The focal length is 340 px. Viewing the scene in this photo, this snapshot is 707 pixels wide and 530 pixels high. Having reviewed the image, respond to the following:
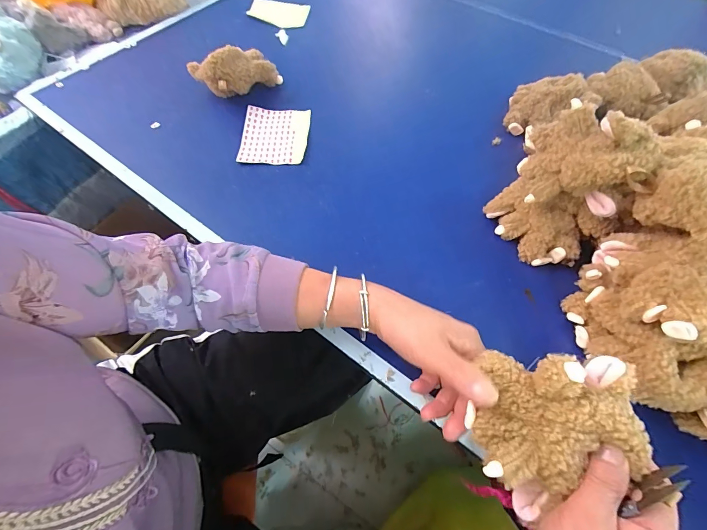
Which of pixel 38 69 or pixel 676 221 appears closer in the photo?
pixel 676 221

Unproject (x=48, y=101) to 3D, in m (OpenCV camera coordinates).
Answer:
(-0.484, -0.260, 0.539)

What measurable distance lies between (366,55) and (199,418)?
669 millimetres

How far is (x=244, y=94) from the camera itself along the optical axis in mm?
554

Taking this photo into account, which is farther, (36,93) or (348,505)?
(348,505)

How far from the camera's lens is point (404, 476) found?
2.557 ft

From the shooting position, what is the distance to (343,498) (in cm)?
74.1

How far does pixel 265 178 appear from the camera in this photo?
48.6 cm

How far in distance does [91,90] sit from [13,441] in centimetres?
58.1

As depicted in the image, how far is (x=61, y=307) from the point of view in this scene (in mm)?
236

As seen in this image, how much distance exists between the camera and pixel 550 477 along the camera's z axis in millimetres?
237

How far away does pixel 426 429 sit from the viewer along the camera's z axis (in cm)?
79.6

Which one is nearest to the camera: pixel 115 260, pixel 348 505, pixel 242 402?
pixel 115 260

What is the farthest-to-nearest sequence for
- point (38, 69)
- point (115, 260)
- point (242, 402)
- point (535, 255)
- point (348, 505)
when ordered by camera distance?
point (348, 505), point (38, 69), point (242, 402), point (535, 255), point (115, 260)

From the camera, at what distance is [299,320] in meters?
0.335

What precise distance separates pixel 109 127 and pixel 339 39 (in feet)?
1.459

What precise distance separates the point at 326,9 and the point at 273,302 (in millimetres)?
683

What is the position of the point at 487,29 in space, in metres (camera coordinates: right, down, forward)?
(0.260, -0.457, 0.659)

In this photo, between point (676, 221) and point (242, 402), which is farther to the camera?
point (242, 402)

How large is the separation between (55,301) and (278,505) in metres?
0.699

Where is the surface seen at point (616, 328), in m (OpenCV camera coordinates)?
(0.248, 0.060, 0.321)

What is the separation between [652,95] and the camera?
0.496 m

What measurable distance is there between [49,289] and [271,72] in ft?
1.472
